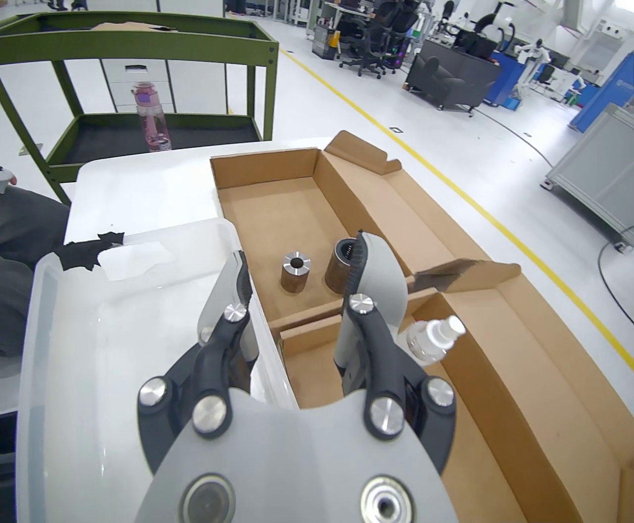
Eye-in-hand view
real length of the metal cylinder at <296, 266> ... 6.1 centimeters.
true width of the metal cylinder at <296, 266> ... 3.6 centimeters.
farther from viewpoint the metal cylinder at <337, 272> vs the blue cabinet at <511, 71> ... The blue cabinet.
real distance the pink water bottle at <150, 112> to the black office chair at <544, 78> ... 796.9 centimeters.
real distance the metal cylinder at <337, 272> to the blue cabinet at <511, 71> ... 534.8 centimeters.
